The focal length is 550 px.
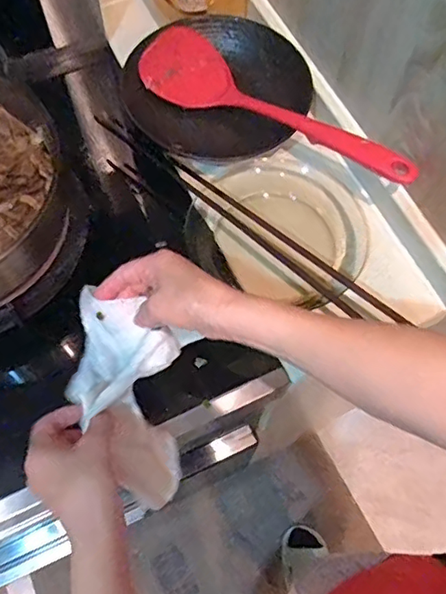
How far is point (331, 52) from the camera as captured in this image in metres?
0.622

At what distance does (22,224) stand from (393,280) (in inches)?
15.23

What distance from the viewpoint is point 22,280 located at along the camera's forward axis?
52.7 centimetres

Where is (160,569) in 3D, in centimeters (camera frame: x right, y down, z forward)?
(-13.3, 57.6, 114.7)

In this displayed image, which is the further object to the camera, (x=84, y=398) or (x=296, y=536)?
(x=296, y=536)

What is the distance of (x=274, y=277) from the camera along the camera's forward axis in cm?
58.8

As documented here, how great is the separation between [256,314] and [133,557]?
95.8 centimetres

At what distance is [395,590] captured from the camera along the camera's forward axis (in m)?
0.391

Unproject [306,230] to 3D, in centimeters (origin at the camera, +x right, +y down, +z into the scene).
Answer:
(9.4, -7.5, 61.7)

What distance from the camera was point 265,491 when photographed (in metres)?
1.244

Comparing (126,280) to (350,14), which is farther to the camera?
(350,14)

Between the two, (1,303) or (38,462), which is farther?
(1,303)

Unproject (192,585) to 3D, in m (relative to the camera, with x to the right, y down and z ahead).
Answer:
(-0.064, 0.608, 1.143)

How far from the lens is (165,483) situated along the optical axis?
18.54 inches

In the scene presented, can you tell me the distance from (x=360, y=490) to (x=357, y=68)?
97.6 centimetres

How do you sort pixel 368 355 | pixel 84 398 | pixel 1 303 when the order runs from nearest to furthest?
pixel 368 355 < pixel 84 398 < pixel 1 303

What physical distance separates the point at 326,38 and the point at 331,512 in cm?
100.5

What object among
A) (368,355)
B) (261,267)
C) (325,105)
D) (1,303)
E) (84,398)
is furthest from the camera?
(325,105)

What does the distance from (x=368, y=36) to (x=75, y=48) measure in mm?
315

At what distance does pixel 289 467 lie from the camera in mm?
1262

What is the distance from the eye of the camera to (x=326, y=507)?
1.240m

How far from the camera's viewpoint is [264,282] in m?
0.591

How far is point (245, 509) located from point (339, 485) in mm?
224
